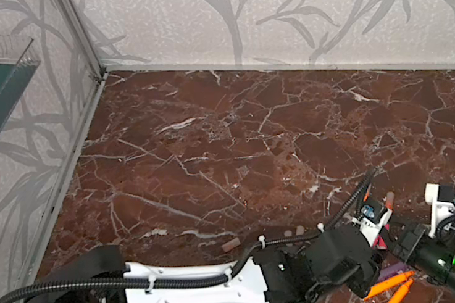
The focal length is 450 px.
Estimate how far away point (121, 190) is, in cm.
100.0
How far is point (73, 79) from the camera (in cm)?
116.6
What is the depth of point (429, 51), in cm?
124.9
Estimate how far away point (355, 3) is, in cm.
113.5
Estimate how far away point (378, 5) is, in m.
1.137
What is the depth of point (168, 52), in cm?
124.0
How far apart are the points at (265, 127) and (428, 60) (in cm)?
50.7
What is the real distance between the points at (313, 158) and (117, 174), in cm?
44.7
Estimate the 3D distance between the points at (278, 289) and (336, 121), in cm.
60.5
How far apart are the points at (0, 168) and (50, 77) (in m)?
0.259
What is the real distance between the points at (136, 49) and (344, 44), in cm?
56.5
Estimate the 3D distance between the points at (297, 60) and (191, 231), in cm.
55.0
